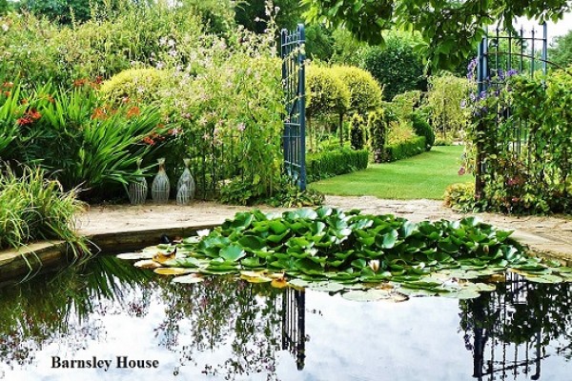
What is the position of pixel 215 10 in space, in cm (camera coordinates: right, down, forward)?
(-165, -424, 1792)

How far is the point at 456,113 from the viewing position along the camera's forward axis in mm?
17609

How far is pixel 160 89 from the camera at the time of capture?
7906 millimetres

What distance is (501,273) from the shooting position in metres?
4.36

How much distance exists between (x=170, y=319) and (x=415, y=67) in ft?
61.0

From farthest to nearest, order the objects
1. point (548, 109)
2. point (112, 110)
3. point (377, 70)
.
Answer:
point (377, 70), point (112, 110), point (548, 109)

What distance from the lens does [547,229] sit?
5891mm

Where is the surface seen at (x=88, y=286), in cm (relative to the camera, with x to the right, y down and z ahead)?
(-111, 54, 427)

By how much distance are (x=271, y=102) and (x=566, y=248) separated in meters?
3.34

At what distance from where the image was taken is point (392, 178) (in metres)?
10.2

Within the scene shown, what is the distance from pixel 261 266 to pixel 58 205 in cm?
145

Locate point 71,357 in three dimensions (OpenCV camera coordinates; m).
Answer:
(-0.87, 0.68, 3.09)

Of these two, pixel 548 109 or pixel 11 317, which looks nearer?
pixel 11 317

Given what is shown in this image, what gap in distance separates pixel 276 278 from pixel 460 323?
1.10m

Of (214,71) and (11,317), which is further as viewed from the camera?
(214,71)

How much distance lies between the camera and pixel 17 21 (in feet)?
31.0

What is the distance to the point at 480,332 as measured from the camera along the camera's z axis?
3.38 meters

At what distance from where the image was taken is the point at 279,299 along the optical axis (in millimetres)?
3900

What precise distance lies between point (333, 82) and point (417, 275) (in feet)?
24.5

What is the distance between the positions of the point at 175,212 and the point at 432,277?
10.1ft

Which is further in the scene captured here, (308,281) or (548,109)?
(548,109)

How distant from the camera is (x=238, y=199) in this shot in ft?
24.4

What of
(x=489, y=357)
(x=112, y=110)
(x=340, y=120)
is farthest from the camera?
(x=340, y=120)
